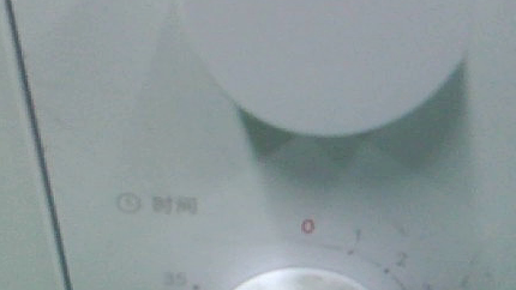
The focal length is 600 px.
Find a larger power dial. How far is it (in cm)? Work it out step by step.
Position in the image: (329, 24)
Edge pixels: (185, 31), (467, 31)
Size in the image = 467 - 185 = 282 px
Physical size ≈ 3.5 cm
Depth = focal length × physical size / size in the image = 600 × 3.5 / 282 = 7.4 cm
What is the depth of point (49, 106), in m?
0.10
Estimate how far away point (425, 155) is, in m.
0.10
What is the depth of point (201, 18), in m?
0.07
